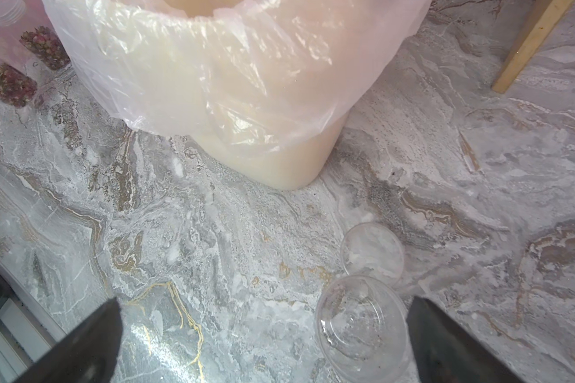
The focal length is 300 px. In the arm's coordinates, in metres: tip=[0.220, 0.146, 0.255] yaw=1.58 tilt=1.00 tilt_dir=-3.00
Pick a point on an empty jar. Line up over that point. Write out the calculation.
Empty jar: pixel (365, 338)
Going straight down, the gripper lands at: (311, 327)
Gap right in the picture ≈ 0.053 m
Gap up in the picture ≈ -0.008 m
Picture right, in the arm's axes = (cos(yaw), sin(yaw)) = (cos(1.58), sin(1.58)) = (-0.009, 1.000)
Picture up, in the arm's axes = (-sin(yaw), cos(yaw)) = (-1.000, -0.009)
Move = gap right × picture right + gap up × picture up = 0.053 × (-0.009, 1.000) + (-0.008) × (-1.000, -0.009) = (0.008, 0.053) m
Goal = tip + move = (0.220, 0.146) + (0.008, 0.053) = (0.228, 0.199) m
Distance to move = √(0.008² + 0.053²) = 0.054 m
Lined up before moving (within 0.02 m)? 0.054 ≥ 0.02, so no
